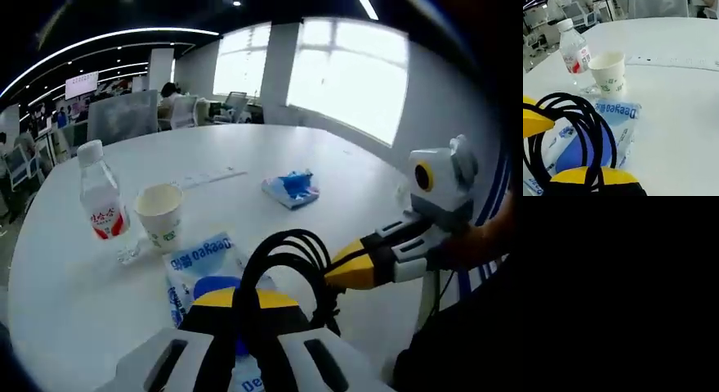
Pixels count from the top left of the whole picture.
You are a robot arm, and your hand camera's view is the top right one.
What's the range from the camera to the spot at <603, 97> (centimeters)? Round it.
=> It's 34 centimeters away.
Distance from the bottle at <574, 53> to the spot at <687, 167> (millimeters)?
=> Roughly 296 millimeters in a straight line.
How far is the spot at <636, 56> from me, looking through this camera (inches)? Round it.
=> Roughly 19 inches from the viewpoint.
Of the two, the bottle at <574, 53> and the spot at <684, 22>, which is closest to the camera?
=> The bottle at <574, 53> is closer.
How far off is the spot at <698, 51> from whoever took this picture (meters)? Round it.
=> Somewhere near 0.45 meters.
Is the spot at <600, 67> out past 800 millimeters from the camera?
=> No
